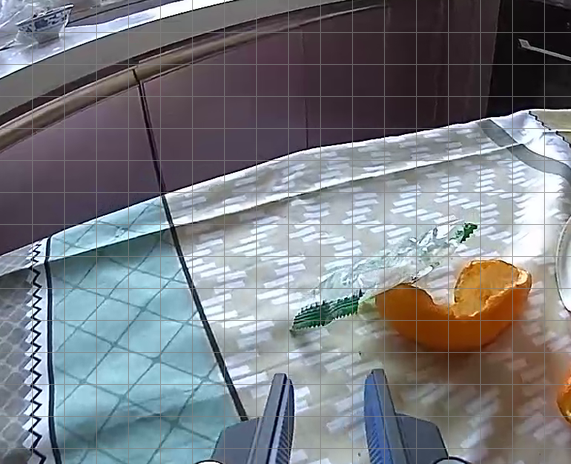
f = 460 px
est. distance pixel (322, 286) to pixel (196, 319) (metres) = 0.066
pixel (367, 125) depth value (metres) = 1.051
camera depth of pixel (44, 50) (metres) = 0.486
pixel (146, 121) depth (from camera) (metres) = 0.581
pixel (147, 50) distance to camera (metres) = 0.537
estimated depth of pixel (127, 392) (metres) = 0.186
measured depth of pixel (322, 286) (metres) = 0.233
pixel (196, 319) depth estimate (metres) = 0.221
